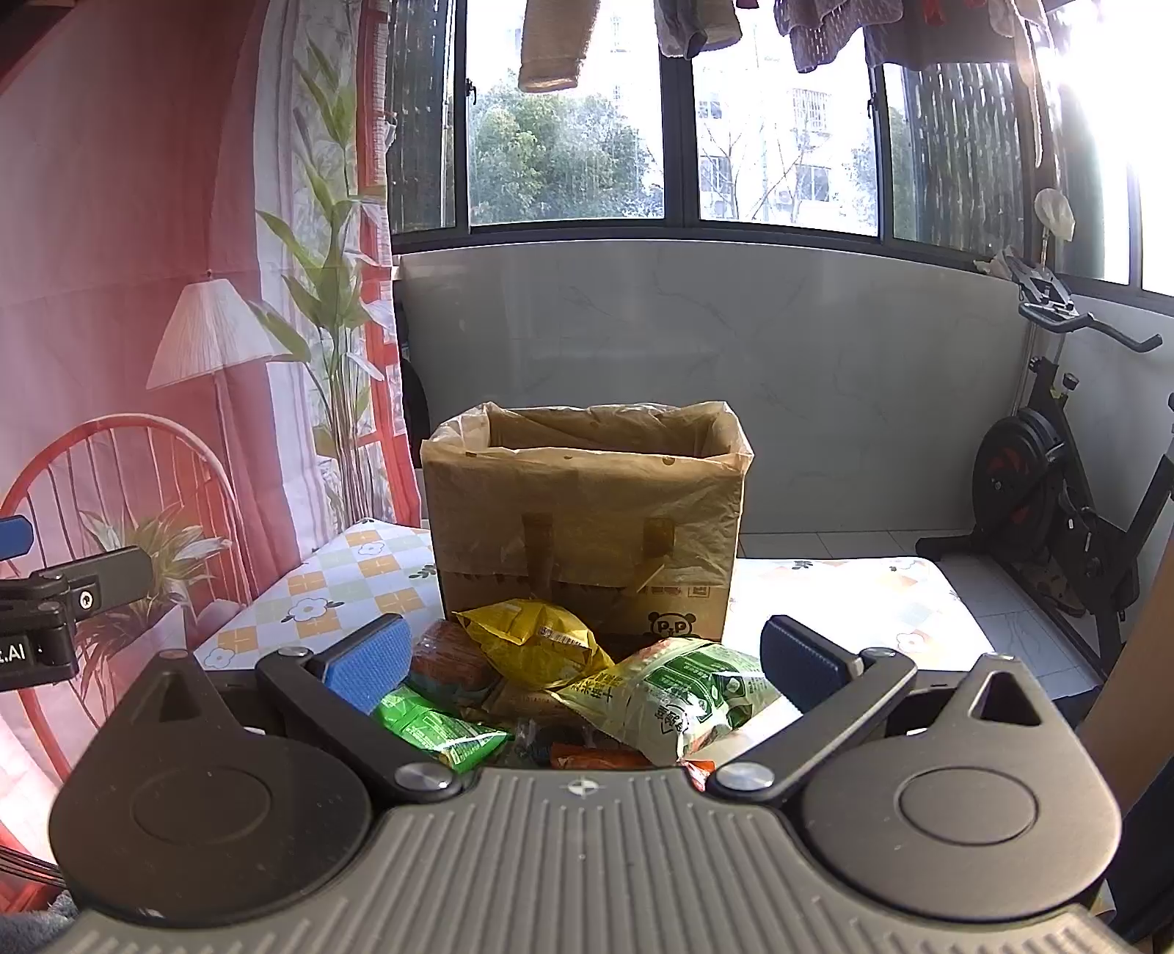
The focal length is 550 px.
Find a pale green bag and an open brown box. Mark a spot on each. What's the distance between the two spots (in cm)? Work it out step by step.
Pale green bag: at (679, 695), depth ~ 36.5 cm
Open brown box: at (587, 515), depth ~ 49.1 cm
Offset across the image ~ 13.8 cm
Depth offset = 49.1 - 36.5 = 12.6 cm
Straight-line distance = sqrt(offset across the image**2 + depth offset**2) = sqrt(13.8**2 + 12.6**2) = 18.7 cm
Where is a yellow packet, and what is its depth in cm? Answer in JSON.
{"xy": [530, 635], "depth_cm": 43.0}
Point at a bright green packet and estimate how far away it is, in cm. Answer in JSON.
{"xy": [431, 726], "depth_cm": 38.1}
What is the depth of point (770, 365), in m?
1.65
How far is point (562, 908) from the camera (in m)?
0.04
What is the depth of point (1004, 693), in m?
0.07
